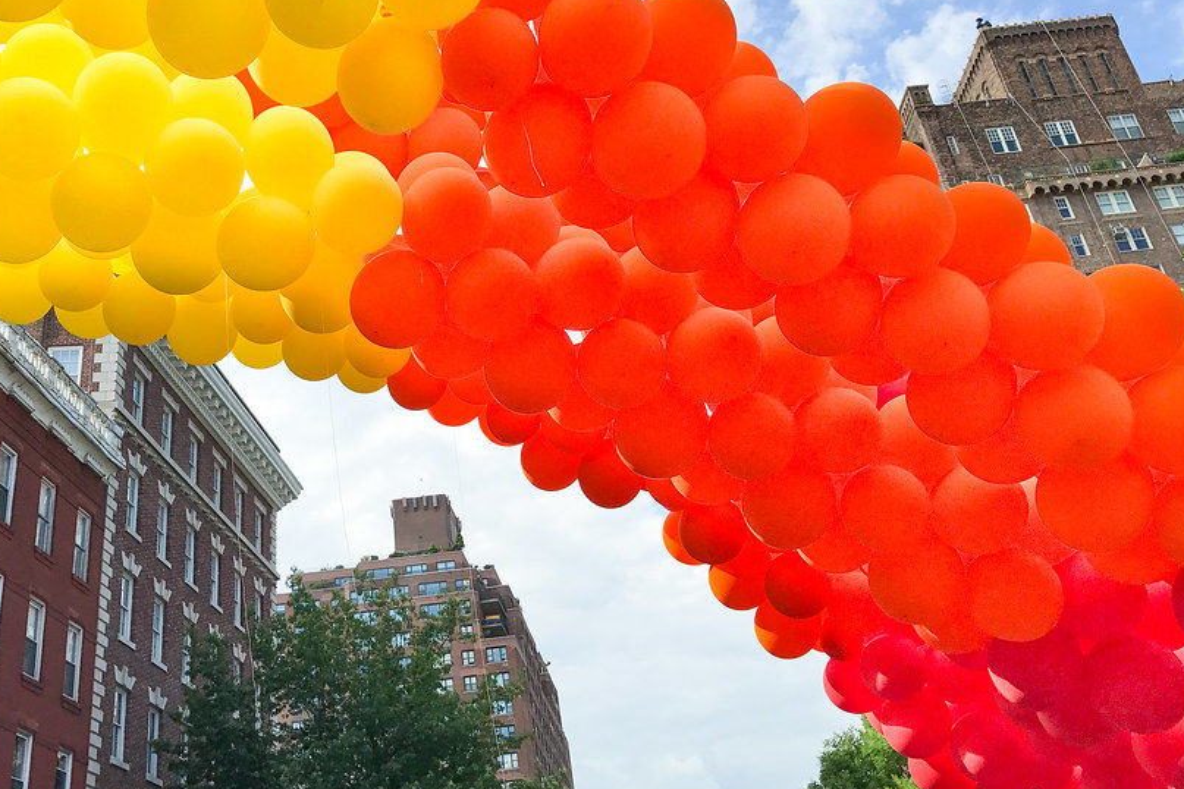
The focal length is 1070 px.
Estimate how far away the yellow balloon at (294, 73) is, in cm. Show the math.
Opposite edges: (251, 64), (336, 92)
True span ≈ 29.9 cm
Apparent span = √((336 - 251)² + (92 - 64)²) = 89 px
Distance from the camera = focal length · true span / apparent span = 1070 · 29.9 / 89 = 359.5 cm
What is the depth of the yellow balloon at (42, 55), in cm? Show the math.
Opposite edges: (4, 44), (85, 68)
True span ≈ 29.1 cm
Apparent span = √((85 - 4)² + (68 - 44)²) = 84 px
Distance from the camera = focal length · true span / apparent span = 1070 · 29.1 / 84 = 370.7 cm
